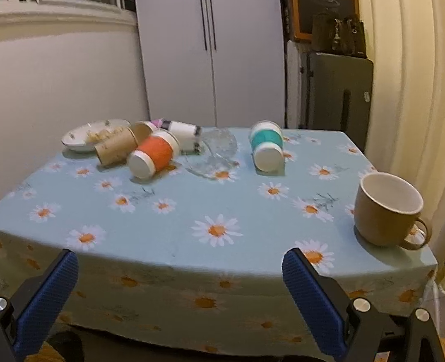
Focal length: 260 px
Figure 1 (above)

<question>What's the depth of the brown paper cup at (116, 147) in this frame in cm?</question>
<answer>50.4 centimetres or so.</answer>
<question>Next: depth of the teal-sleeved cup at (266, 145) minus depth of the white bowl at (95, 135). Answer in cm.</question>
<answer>About -16.8 centimetres.</answer>
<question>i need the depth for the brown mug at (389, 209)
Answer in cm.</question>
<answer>Around 25.2 centimetres.</answer>
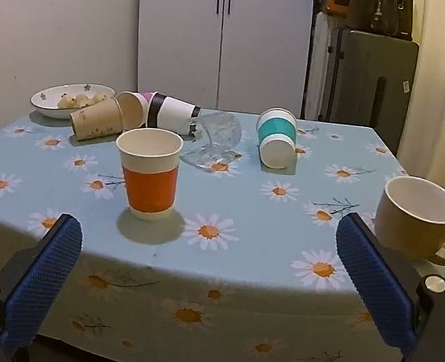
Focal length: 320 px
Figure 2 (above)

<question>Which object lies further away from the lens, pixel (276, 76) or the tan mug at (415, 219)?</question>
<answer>Pixel (276, 76) lies farther out.</answer>
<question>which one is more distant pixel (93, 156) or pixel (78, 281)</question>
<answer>Pixel (93, 156) lies farther out.</answer>
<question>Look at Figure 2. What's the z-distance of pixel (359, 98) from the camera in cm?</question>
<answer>It's 124.7 centimetres away.</answer>
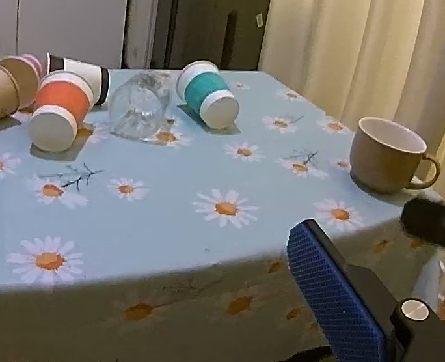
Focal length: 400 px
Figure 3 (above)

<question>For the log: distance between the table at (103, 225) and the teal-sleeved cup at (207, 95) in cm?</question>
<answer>27.1 centimetres</answer>
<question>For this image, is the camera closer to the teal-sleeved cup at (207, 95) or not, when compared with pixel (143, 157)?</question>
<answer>No.</answer>
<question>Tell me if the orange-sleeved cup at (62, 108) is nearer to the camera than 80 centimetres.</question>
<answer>Yes.</answer>
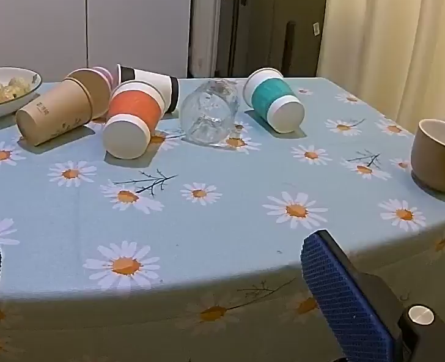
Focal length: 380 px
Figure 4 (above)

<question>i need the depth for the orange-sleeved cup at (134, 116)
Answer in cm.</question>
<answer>About 41.7 centimetres from the camera.</answer>
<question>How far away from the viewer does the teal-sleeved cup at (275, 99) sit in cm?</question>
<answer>The depth is 53.0 centimetres.</answer>
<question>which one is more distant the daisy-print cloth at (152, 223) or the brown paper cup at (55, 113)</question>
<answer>I think the brown paper cup.</answer>
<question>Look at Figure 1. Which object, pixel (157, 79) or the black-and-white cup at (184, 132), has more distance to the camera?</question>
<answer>Pixel (157, 79) is further.</answer>
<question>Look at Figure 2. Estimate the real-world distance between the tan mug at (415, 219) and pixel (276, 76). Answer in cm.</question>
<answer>Close to 159.7 centimetres.</answer>
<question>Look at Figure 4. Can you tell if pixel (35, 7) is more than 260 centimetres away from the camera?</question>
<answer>No.</answer>
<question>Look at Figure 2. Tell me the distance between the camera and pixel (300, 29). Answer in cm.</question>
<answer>158.6 centimetres or so.</answer>
